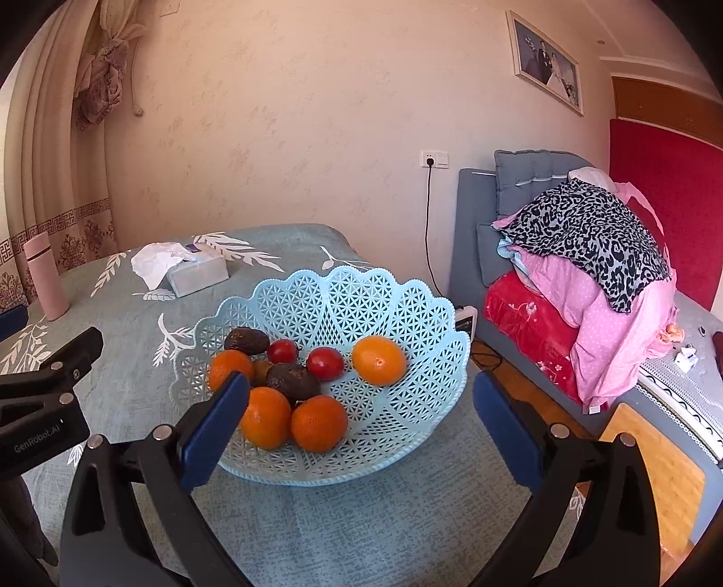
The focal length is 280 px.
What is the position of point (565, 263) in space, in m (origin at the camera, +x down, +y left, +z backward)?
(-0.133, -0.843, -0.900)

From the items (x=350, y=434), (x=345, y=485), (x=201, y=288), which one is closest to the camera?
(x=345, y=485)

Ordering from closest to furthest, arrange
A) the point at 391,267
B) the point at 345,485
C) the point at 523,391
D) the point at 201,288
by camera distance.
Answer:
the point at 345,485, the point at 201,288, the point at 523,391, the point at 391,267

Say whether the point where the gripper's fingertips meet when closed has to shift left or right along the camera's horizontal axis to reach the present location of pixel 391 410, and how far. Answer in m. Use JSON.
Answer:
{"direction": "right", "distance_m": 0.023}

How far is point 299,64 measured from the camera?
0.843 meters

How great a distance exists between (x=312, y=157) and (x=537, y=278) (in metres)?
1.113

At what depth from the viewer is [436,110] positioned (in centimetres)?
114.0

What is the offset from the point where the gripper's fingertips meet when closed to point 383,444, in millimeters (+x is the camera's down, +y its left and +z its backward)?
(53, -14, -21)

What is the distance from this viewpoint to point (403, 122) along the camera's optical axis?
112.0 cm

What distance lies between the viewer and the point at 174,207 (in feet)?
3.045

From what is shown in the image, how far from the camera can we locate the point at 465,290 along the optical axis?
4.876ft

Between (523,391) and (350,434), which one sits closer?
(350,434)

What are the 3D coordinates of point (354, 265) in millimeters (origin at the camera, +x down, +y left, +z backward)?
(-48, 6, -436)

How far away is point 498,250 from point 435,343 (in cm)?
125.3

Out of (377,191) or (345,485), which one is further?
(377,191)

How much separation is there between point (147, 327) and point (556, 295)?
4.292 feet

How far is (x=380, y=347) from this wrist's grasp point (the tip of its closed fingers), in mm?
79

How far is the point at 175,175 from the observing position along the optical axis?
2.873 feet

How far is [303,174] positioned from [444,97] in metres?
0.848

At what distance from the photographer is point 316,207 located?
45.87 inches

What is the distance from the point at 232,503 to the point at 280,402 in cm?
7.9

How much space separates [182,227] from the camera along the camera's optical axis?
976 millimetres

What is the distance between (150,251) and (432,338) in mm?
435

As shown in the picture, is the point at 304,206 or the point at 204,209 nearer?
the point at 204,209

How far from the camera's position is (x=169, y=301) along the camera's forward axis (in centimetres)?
34.0

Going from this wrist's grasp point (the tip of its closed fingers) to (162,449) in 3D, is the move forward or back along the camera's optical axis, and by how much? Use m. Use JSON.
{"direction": "back", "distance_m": 0.077}

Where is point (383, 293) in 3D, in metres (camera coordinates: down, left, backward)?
(-0.002, -0.024, -0.264)
